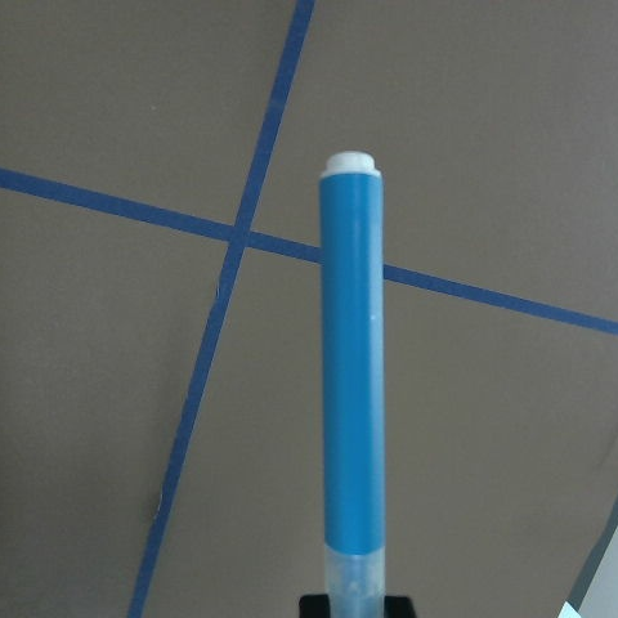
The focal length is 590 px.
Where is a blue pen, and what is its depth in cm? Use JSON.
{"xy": [350, 180], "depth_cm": 13.2}
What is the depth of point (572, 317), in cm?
45.5
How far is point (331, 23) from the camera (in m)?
0.333
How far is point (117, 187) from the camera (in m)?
0.328
